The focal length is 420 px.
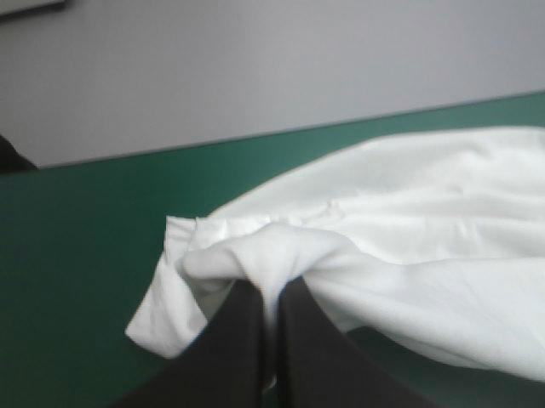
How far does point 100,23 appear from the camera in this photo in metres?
1.306

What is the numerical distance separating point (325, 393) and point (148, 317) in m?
0.281

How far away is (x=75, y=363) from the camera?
318mm

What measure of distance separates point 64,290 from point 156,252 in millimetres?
79

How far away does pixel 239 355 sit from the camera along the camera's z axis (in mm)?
73

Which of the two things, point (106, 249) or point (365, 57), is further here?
point (365, 57)

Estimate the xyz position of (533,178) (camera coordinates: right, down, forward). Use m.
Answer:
(0.199, -0.004, 0.320)

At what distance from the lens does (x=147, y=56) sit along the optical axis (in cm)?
121.1

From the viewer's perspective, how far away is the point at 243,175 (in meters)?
0.384

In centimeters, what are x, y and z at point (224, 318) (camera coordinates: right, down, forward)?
(-0.9, 2.8, 8.7)

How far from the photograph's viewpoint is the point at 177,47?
1.209 meters

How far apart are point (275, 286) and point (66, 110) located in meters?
1.210

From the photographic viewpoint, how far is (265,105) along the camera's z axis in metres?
1.052

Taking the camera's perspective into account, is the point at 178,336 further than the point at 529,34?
No

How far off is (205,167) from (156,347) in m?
0.161

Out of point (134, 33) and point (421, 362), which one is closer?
point (421, 362)

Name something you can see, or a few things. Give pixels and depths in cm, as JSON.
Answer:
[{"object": "T-shirt", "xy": [408, 230], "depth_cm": 31.8}]

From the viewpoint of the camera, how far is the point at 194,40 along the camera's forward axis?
3.965ft
